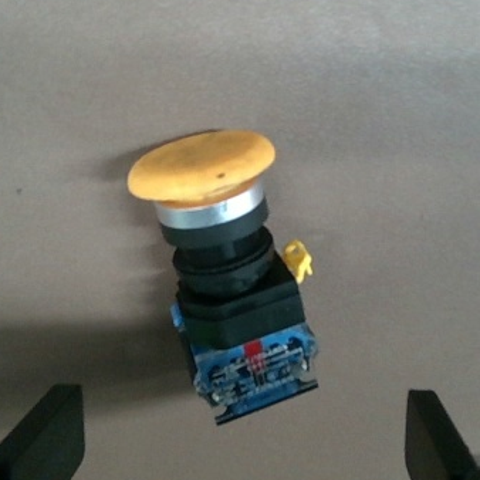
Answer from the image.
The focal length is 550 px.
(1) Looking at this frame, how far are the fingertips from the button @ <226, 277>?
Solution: 5.0 cm.
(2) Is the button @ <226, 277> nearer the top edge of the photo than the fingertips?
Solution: Yes.
